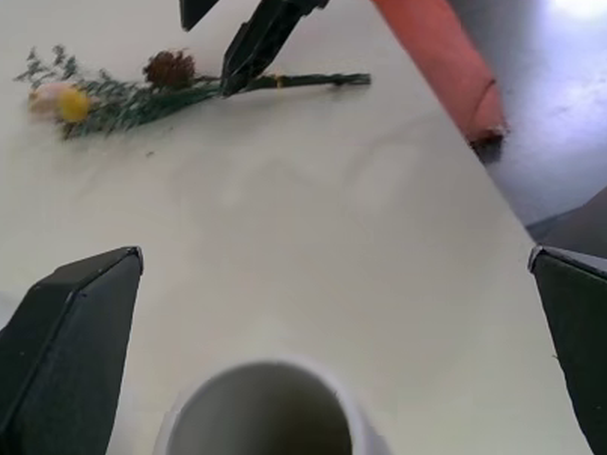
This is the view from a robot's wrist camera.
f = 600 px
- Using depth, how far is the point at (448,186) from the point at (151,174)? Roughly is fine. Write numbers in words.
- twenty centimetres
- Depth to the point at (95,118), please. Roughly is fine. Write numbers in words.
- forty-five centimetres
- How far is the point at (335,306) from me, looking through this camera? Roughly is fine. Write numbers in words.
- thirty-three centimetres
